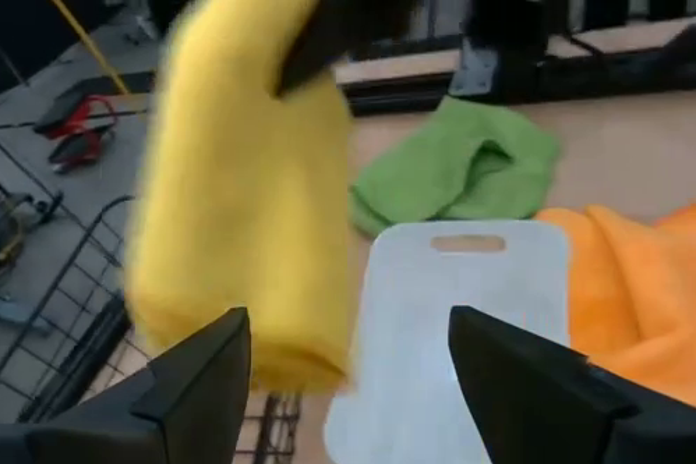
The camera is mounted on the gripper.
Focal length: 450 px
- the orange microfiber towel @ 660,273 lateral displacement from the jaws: 9.5 inches to the right
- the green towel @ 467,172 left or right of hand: right
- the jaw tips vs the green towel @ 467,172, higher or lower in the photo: lower
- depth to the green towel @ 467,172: 18.6 inches
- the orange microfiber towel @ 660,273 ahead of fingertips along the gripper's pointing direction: 7.9 inches
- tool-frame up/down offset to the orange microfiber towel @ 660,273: 2.6 inches down
